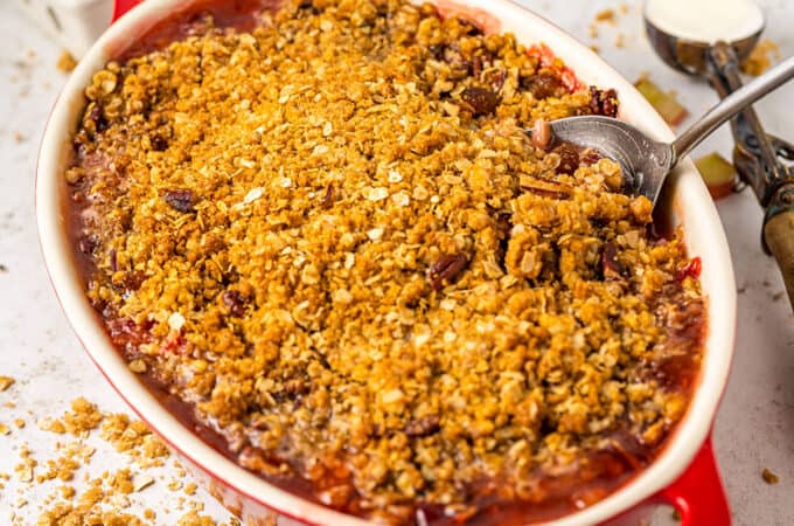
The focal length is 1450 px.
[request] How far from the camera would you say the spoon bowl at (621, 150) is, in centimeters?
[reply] 61.0 centimeters
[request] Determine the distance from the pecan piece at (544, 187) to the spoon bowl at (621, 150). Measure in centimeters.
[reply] 5.0 centimeters
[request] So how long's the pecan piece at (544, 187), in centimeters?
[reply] 2.1 centimeters
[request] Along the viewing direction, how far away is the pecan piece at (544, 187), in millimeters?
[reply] 579 millimeters
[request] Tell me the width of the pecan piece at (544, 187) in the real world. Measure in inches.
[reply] 0.3 inches
